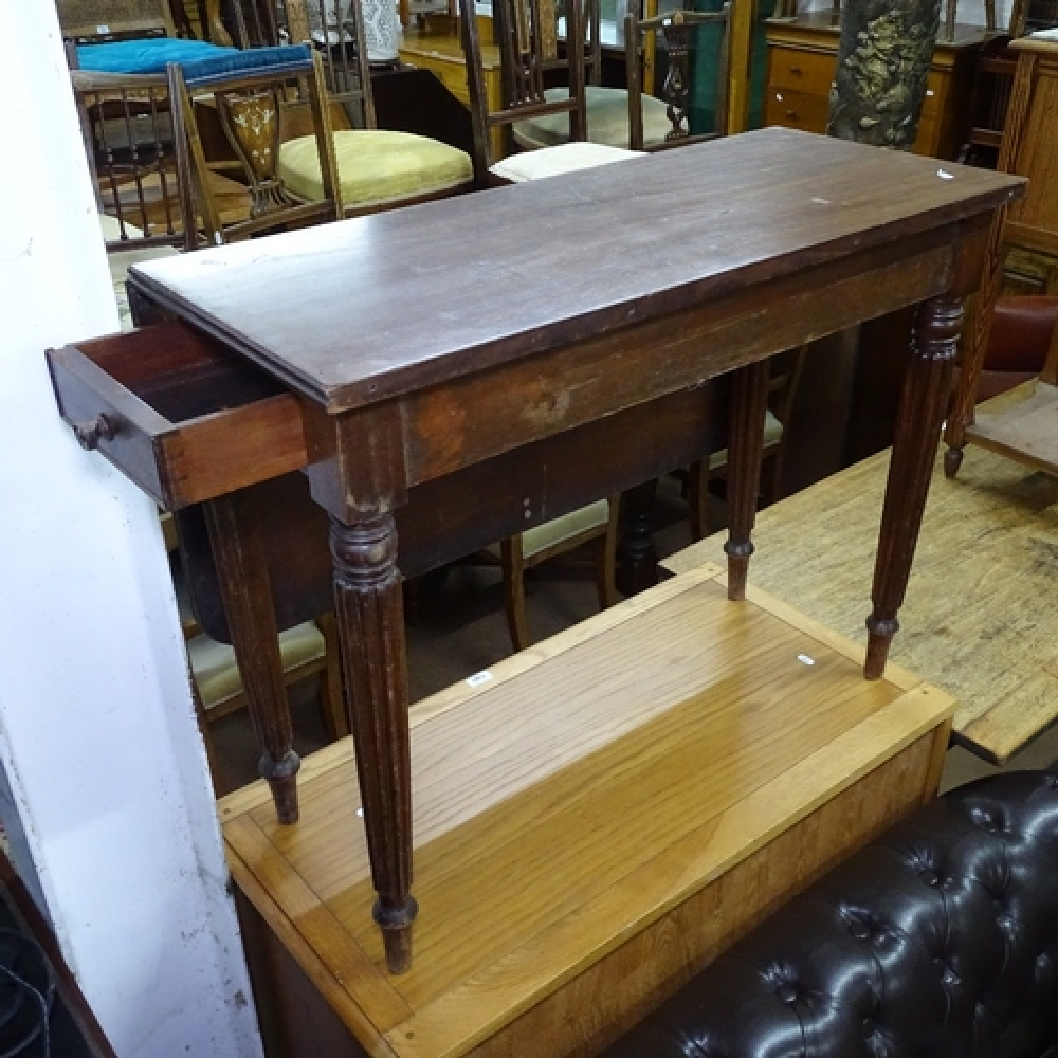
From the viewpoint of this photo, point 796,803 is 235.4 cm away.
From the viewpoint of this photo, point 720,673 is 265.1 cm away.
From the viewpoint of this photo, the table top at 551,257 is 193.2 cm away.
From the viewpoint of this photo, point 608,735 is 250.3 cm away.
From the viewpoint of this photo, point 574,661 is 267.4 cm away.
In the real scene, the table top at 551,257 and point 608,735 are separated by 81.6 cm, point to point.
